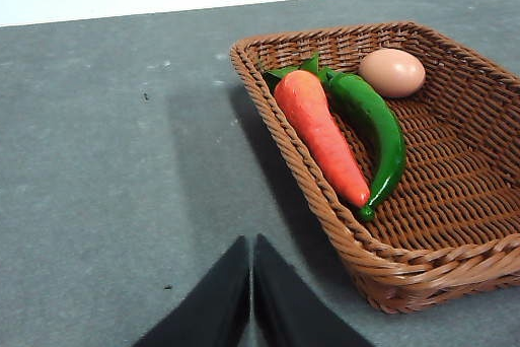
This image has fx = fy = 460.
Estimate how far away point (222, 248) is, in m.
0.29
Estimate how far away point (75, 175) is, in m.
0.36
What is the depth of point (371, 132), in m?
0.34
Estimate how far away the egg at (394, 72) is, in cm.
42.0
